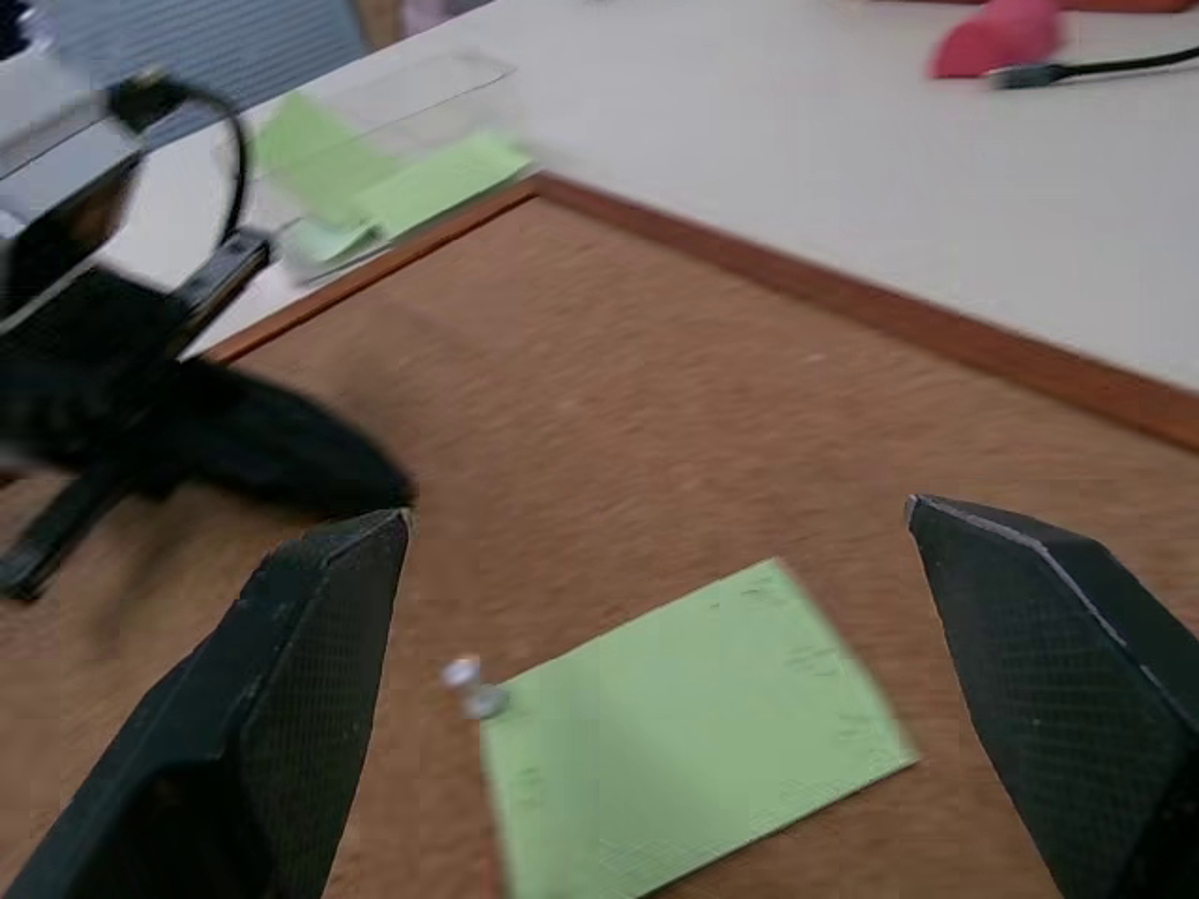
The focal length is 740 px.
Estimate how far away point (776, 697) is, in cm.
14.5
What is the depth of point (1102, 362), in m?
0.188
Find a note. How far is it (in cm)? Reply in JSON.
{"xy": [709, 722], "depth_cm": 14.5}
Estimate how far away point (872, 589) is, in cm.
15.7
